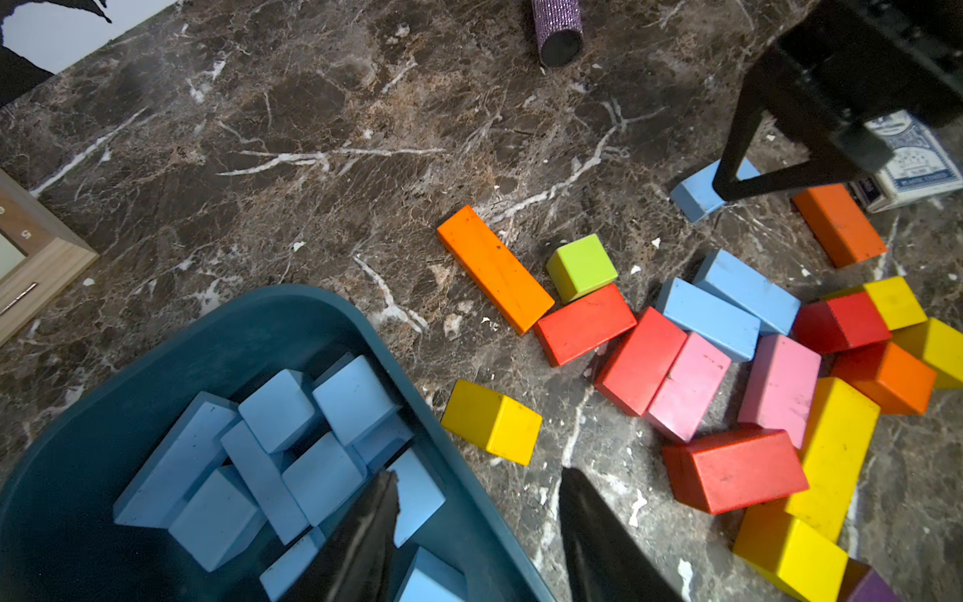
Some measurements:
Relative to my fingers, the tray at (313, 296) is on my left.
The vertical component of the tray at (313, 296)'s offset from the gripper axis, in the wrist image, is 13 millimeters up.
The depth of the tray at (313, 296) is 161 millimeters.
